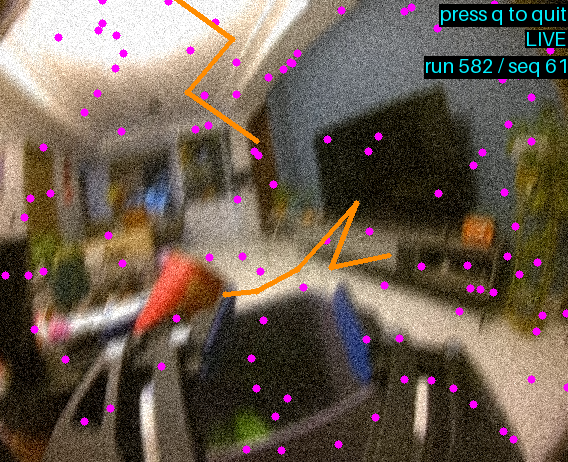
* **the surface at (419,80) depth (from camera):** 1.11m
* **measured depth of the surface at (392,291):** 1.37m
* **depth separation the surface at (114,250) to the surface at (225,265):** 0.86m
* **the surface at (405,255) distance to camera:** 1.21m
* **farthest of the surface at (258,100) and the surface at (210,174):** The surface at (210,174)
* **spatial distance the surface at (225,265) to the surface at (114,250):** 1.31m
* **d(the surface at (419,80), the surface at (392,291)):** 1.49m
